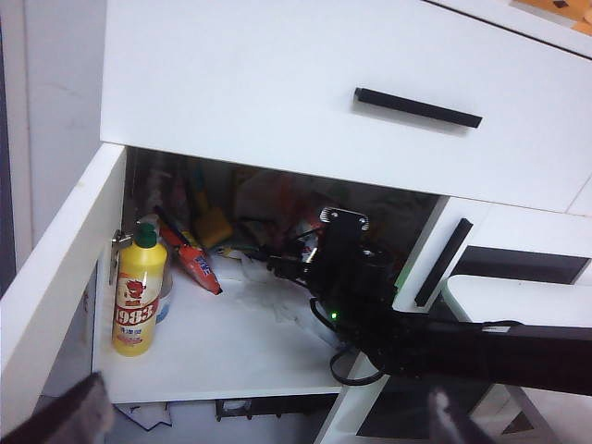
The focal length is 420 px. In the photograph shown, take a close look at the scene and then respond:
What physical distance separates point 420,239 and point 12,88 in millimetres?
952

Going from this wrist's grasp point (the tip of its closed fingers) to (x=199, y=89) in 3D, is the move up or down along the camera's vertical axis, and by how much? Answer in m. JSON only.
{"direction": "up", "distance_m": 0.158}

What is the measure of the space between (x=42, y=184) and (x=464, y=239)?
1.033 metres

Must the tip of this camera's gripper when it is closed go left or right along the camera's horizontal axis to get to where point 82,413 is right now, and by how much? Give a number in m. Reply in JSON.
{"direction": "left", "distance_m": 0.035}

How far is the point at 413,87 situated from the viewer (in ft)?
1.401

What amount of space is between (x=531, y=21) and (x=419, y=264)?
31.1cm

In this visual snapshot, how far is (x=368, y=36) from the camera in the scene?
1.272ft

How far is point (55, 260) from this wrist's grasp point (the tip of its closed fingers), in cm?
21.1

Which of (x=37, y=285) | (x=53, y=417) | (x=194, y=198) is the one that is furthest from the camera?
(x=194, y=198)

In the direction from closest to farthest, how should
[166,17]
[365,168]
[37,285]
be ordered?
[37,285] < [166,17] < [365,168]

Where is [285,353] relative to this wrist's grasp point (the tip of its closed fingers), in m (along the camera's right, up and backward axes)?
(-0.025, -0.200, -0.670)

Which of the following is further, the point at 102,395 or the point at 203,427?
the point at 203,427

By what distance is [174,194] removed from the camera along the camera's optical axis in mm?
889

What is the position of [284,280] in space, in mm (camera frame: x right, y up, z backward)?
(-42, -125, -906)

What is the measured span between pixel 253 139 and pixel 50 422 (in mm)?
361

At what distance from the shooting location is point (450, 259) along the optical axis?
57.1 cm

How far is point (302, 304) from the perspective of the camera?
85.9 cm

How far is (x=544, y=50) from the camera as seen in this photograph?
44.0 cm

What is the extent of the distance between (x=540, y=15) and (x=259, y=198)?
69.8 centimetres

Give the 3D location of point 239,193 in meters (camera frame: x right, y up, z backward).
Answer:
(-0.162, 0.073, -1.045)

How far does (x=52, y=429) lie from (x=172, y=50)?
0.340 meters

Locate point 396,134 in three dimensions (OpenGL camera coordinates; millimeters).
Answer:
(100, 96, -454)

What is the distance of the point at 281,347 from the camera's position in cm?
77.5

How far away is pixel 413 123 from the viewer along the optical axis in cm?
45.1

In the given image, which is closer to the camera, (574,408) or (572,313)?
(574,408)

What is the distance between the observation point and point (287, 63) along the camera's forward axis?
38.3 cm

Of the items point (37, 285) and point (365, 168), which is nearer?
point (37, 285)
